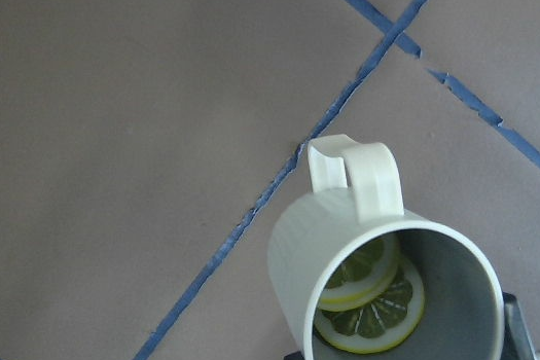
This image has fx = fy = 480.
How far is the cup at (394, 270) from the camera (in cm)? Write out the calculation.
Actual size ≈ 10.0 cm
Endpoints: (268, 270), (493, 270)
Size in pixels = 493 - 268 = 225 px
Distance from the camera = focal length * actual size / size in pixels = 480 * 10.0 / 225 = 21.3 cm
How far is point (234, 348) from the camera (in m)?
0.428
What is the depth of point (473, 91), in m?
0.383
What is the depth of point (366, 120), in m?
0.375
